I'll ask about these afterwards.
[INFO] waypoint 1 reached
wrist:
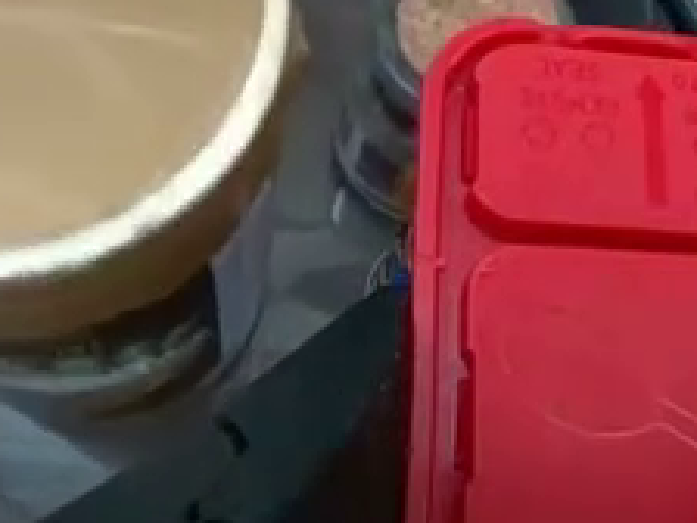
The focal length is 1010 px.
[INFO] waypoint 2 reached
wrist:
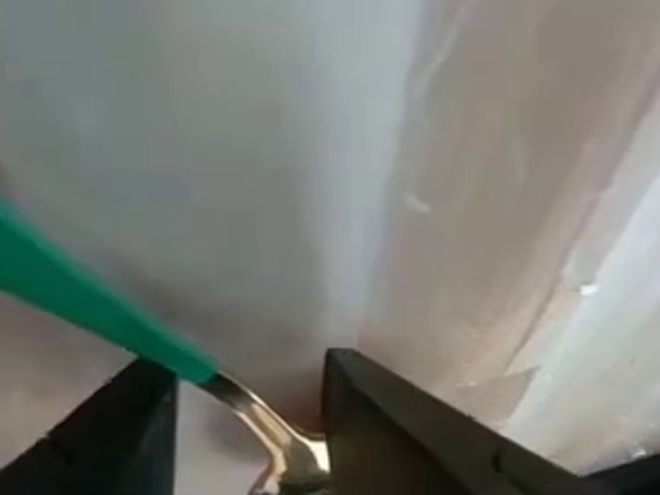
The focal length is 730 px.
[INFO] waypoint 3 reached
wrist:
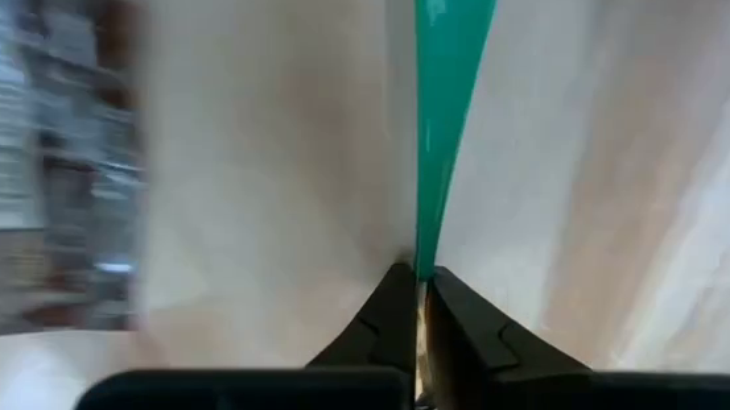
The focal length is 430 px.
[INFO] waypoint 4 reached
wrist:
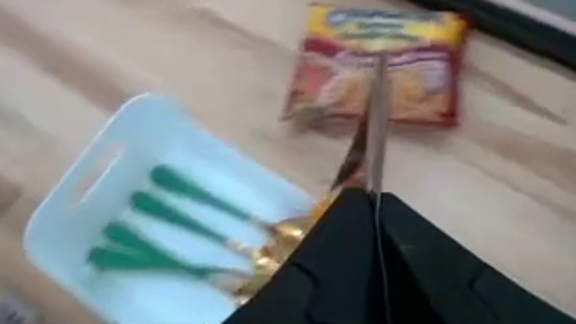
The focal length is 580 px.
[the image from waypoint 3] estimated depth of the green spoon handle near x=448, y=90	3.2 inches
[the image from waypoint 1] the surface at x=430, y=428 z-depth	3.8 inches
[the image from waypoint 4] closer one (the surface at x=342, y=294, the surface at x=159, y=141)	The surface at x=342, y=294
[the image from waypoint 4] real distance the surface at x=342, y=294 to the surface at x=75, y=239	16.5 inches
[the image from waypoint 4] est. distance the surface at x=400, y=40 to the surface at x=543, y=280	8.1 inches
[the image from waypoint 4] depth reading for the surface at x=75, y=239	17.7 inches
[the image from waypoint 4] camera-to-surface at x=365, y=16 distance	18.5 inches
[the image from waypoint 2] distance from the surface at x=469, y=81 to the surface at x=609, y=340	3.6 inches
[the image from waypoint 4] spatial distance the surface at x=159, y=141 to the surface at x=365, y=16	7.7 inches
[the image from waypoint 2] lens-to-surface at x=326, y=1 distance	2.7 inches
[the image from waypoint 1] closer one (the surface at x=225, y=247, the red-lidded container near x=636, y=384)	The red-lidded container near x=636, y=384
